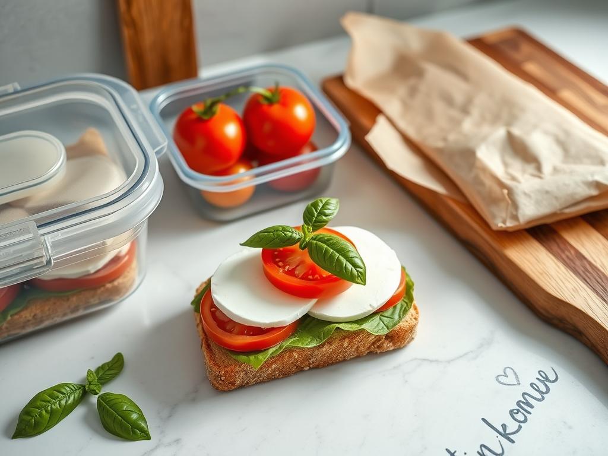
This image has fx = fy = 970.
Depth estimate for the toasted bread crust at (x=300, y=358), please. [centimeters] 52.1 cm
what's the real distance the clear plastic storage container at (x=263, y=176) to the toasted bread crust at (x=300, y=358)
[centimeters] 12.5 cm
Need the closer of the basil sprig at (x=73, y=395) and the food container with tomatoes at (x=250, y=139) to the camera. the basil sprig
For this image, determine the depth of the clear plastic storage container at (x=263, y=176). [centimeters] 58.9 cm
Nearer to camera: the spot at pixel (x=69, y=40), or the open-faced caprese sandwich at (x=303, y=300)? the open-faced caprese sandwich at (x=303, y=300)
